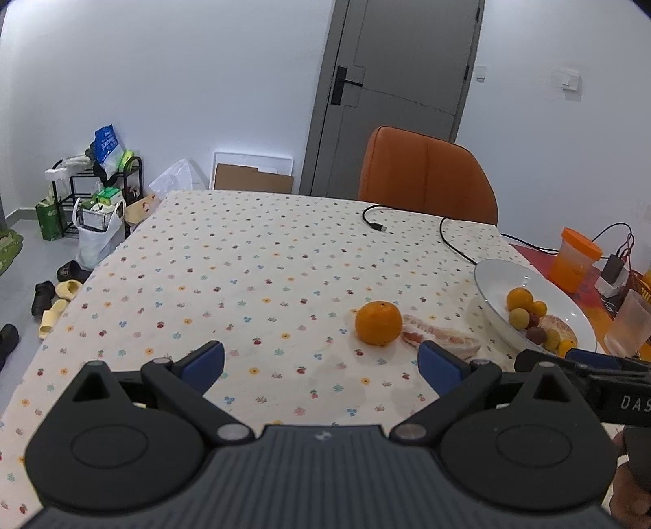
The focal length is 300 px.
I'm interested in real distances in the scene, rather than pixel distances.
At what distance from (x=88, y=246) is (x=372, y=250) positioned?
62.52 inches

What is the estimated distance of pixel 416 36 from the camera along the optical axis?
1.28 metres

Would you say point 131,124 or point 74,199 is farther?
point 74,199

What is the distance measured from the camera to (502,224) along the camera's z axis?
125.9 centimetres

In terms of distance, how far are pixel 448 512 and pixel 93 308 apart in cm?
31.2

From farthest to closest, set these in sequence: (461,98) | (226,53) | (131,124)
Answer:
1. (461,98)
2. (131,124)
3. (226,53)

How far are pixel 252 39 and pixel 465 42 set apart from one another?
4.108 ft

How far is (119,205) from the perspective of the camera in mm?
1294

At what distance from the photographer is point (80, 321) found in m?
0.21

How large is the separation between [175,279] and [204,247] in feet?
0.24

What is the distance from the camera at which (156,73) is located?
4.115ft

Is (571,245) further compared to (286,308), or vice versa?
(571,245)

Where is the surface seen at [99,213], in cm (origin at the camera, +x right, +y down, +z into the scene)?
(-114.9, -29.8, 122.9)

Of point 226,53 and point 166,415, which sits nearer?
point 166,415

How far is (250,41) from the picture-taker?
1.25 m

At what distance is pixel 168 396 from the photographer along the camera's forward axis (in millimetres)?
71

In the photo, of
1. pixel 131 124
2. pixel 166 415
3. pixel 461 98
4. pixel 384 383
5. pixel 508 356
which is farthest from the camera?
pixel 461 98

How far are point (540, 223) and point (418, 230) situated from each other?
882 millimetres

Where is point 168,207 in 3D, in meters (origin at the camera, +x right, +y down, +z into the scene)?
(-0.248, -0.103, 0.433)

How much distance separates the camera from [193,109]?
1420 millimetres

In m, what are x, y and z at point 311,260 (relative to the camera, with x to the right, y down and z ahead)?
(-0.015, -0.014, 0.376)

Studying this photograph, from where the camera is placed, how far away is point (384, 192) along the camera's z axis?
663 mm

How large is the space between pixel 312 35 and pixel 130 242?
61.68 inches
